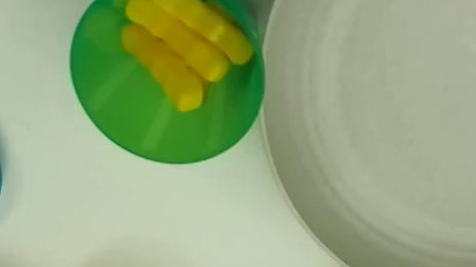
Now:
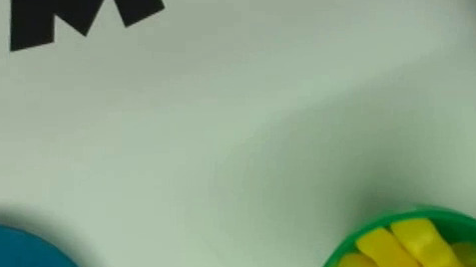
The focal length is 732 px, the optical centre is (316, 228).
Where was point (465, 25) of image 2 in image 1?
out of view
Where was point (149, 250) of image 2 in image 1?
out of view
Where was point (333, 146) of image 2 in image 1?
out of view
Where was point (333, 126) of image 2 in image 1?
out of view
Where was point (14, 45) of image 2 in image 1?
out of view
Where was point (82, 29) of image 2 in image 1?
out of view
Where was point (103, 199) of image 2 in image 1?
out of view
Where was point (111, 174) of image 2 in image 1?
out of view
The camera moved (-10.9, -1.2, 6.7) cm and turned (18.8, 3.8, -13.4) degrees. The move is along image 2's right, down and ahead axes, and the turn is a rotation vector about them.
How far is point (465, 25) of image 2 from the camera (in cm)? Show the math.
Same point in image 1: out of view, so can't triangulate
Depth by eye ≈ 28.2 cm
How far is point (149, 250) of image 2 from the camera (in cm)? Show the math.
Same point in image 1: out of view, so can't triangulate
Depth by eye ≈ 30.8 cm
